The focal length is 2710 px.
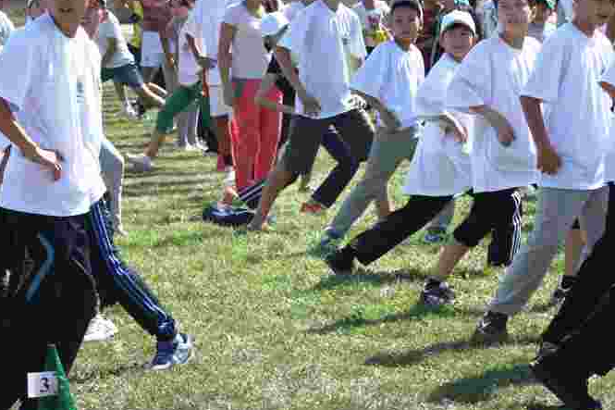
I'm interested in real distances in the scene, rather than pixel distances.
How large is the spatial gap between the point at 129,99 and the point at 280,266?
20.2 metres

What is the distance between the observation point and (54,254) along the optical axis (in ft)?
36.0

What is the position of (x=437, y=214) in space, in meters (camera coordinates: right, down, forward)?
(0.83, 0.06, 17.29)

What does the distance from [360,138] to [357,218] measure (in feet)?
2.94

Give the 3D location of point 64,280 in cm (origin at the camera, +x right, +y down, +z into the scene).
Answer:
(-99, 31, 1102)

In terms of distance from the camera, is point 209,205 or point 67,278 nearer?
point 67,278

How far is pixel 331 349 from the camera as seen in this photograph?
1374 centimetres

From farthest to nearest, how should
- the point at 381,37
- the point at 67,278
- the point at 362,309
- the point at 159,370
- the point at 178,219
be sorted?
1. the point at 381,37
2. the point at 178,219
3. the point at 362,309
4. the point at 159,370
5. the point at 67,278

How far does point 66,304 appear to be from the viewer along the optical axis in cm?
1106

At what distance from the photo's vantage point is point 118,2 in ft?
106

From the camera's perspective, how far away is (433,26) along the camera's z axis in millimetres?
25690

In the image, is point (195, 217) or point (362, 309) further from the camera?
point (195, 217)

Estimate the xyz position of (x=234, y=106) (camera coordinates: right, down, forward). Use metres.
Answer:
(-0.61, -0.82, 22.77)

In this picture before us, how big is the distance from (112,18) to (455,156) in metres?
9.41

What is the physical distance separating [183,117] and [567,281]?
46.9ft

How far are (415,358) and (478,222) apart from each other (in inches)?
76.3

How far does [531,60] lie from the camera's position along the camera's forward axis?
14827mm

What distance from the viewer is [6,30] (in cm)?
2245

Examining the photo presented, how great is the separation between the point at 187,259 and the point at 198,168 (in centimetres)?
825

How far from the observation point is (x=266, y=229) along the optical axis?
20.1 m

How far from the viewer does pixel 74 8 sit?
10.9 metres

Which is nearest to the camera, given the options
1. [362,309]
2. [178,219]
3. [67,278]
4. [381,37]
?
[67,278]

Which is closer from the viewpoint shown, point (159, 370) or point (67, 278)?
point (67, 278)
